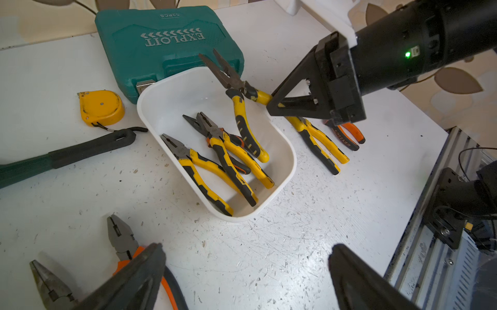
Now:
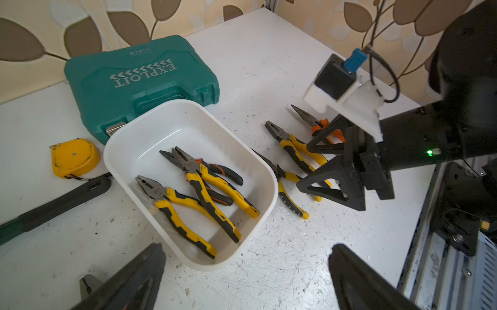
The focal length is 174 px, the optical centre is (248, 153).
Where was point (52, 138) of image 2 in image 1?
[80, 86]
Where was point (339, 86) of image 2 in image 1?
moved
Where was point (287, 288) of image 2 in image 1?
[293, 253]
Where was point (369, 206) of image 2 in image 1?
[371, 195]
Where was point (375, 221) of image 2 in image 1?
[375, 208]
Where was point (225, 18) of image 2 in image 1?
[249, 1]
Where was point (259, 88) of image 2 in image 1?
[279, 73]
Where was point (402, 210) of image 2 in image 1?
[399, 203]
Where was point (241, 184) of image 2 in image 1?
[257, 156]
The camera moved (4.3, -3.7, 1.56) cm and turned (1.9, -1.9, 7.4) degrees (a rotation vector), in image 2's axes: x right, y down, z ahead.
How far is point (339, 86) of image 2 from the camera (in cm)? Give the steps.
Same point in image 1: it moved, so can't triangulate
Estimated depth ≈ 16.6 cm
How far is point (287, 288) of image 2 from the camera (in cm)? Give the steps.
Same point in image 1: (293, 253)
Lens distortion: small, but non-square pixels can throw off triangulation
Estimated depth ≈ 25.2 cm
